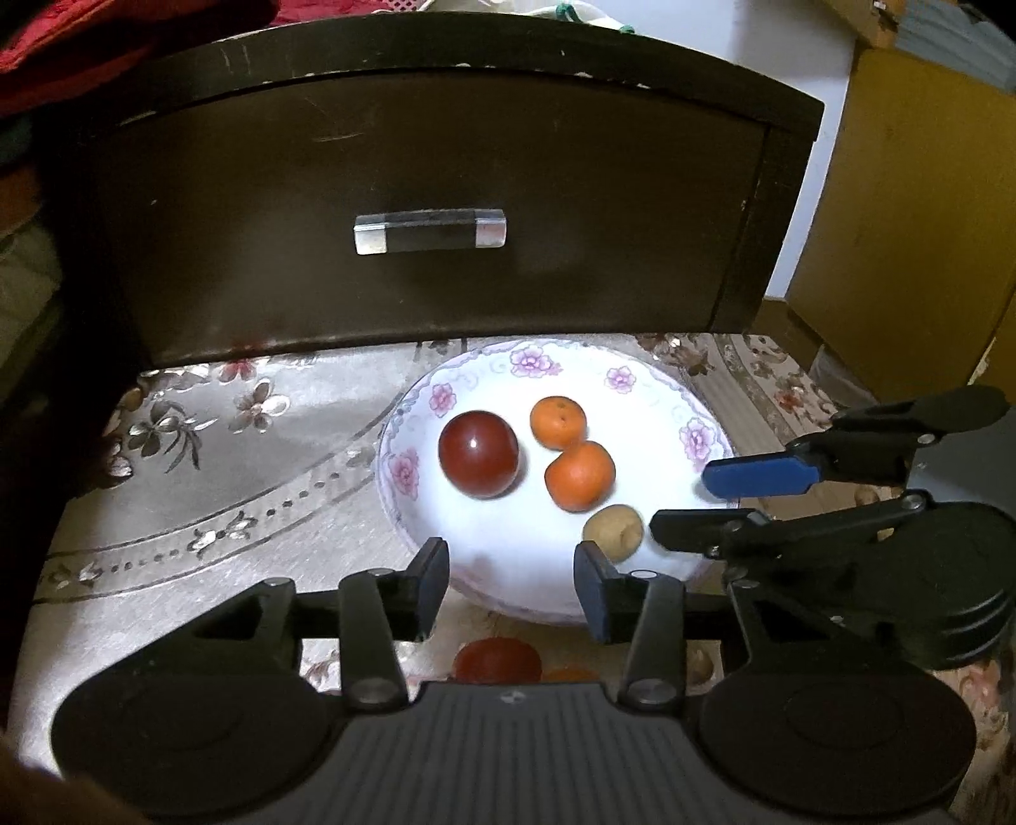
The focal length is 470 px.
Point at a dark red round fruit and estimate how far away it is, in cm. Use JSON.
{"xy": [478, 452], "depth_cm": 22.0}
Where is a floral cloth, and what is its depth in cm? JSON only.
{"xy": [210, 483], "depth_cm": 23.4}
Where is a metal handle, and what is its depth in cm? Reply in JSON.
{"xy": [430, 232], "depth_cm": 25.5}
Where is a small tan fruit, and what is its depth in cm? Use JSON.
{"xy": [614, 532], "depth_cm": 20.5}
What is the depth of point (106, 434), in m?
0.245
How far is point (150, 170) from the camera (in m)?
0.190
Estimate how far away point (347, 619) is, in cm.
8.3
